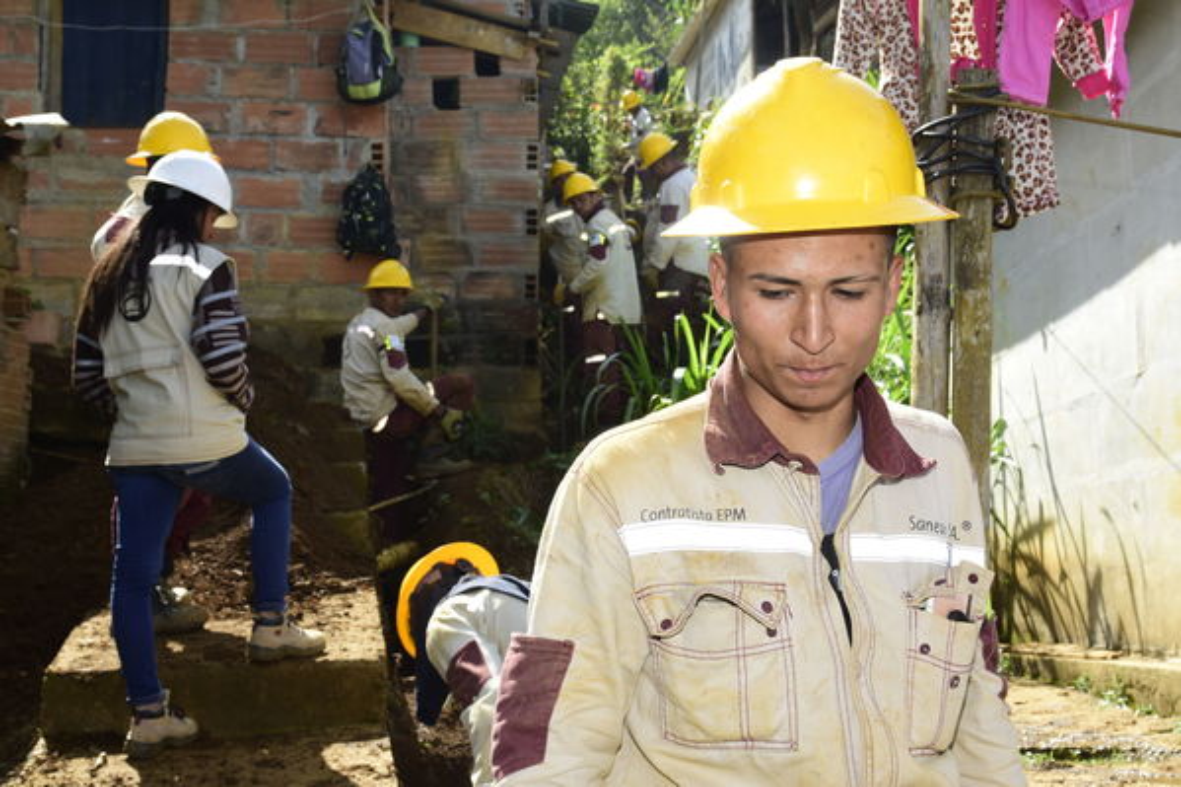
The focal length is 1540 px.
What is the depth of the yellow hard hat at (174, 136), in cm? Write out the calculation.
Opposite edges: (125, 161), (210, 143)
True span ≈ 37.8 cm
Span in pixels = √((210 − 125)² + (161 − 143)²) = 87 px
Distance from the camera = focal length × true span / span in pixels = 1540 × 37.8 / 87 = 669.1 cm
